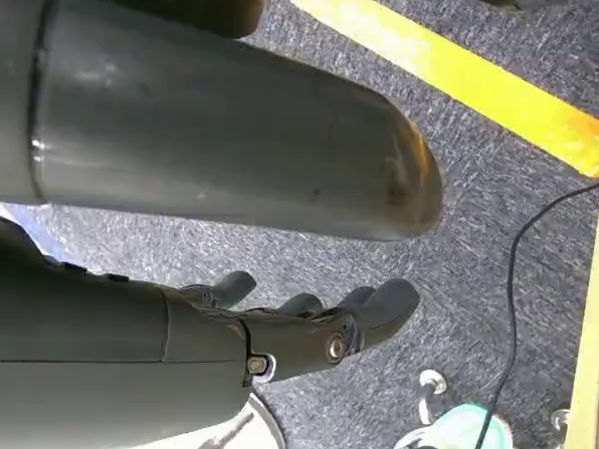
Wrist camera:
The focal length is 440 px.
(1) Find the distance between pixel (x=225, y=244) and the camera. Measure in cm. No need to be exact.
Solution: Its depth is about 106 cm.
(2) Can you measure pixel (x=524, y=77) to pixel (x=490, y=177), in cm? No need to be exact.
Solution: roughly 15 cm
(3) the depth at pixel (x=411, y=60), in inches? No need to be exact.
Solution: About 27 in from the camera.
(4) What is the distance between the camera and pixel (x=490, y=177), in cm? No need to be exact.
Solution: I'd say 69 cm.
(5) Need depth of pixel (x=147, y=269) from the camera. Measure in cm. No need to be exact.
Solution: It's 128 cm away.
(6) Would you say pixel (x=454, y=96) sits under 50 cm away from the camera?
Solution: nope
